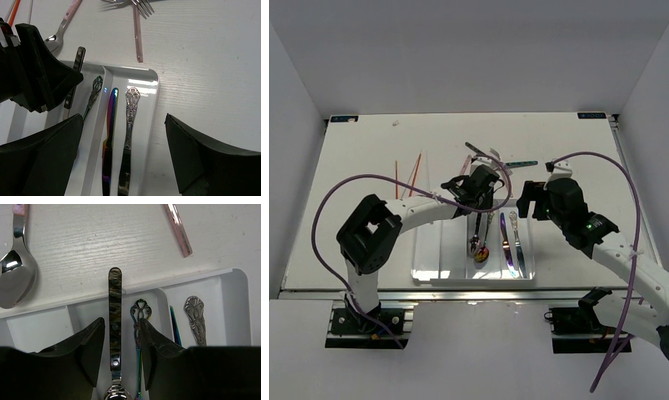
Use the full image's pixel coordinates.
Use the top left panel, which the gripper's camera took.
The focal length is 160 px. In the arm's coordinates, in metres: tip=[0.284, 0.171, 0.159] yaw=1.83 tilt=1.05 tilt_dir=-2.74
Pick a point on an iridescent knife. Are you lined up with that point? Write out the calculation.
Iridescent knife: pixel (110, 122)
Going straight down, the gripper lands at: (146, 121)
Gap right in the picture ~ -0.067 m
Gap up in the picture ~ -0.003 m
Picture right, in the arm's axes = (cos(yaw), sin(yaw)) = (cos(1.83), sin(1.83)) = (-0.256, 0.967)
Picture up, in the arm's axes = (-sin(yaw), cos(yaw)) = (-0.967, -0.256)
Move = gap right * picture right + gap up * picture up = -0.067 * (-0.256, 0.967) + (-0.003) * (-0.967, -0.256) = (0.020, -0.064) m
Target = tip + move = (0.284, 0.171) + (0.020, -0.064) = (0.304, 0.107) m
Distance to move = sqrt(0.020**2 + (-0.064)**2) = 0.067 m
Lined up (within 0.02 m)? 0.067 >= 0.02, so no
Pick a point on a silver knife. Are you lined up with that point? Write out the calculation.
Silver knife: pixel (128, 118)
Going straight down, the gripper lands at: (146, 121)
Gap right in the picture ~ -0.032 m
Gap up in the picture ~ 0.005 m
Picture right, in the arm's axes = (cos(yaw), sin(yaw)) = (cos(1.83), sin(1.83)) = (-0.256, 0.967)
Picture up, in the arm's axes = (-sin(yaw), cos(yaw)) = (-0.967, -0.256)
Move = gap right * picture right + gap up * picture up = -0.032 * (-0.256, 0.967) + 0.005 * (-0.967, -0.256) = (0.003, -0.032) m
Target = tip + move = (0.284, 0.171) + (0.003, -0.032) = (0.287, 0.139) m
Distance to move = sqrt(0.003**2 + (-0.032)**2) = 0.032 m
Lined up (within 0.02 m)? 0.032 >= 0.02, so no
